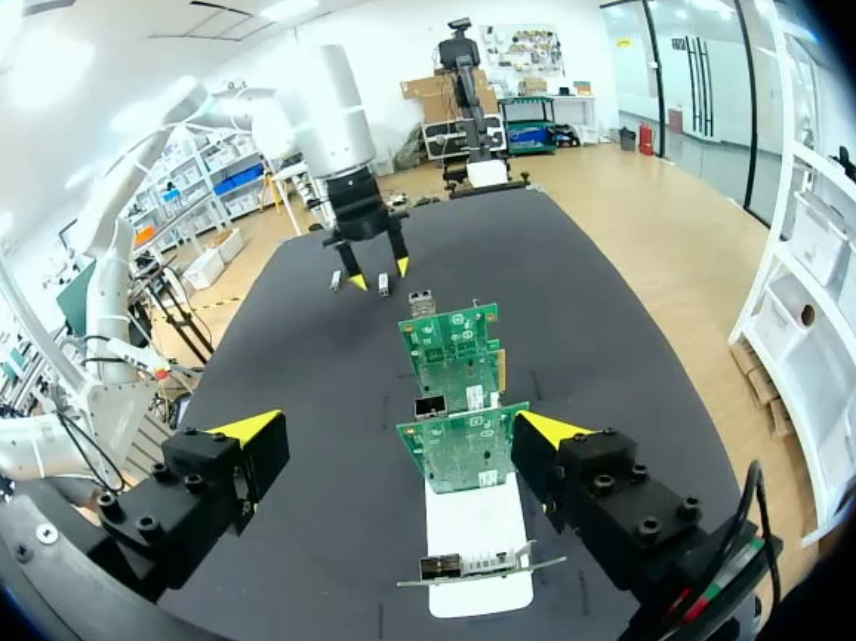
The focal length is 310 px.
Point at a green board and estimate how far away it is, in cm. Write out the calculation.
Location: (458, 364)
Endpoints: (413, 370), (503, 353)
Apparent span = √((503 - 413)² + (370 - 353)²) = 92 px
True span ≈ 6.8 cm
Depth = focal length × true span / apparent span = 310 × 6.8 / 92 = 22.9 cm
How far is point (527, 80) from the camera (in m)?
2.941
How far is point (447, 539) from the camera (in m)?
0.202
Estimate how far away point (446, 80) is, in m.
2.697
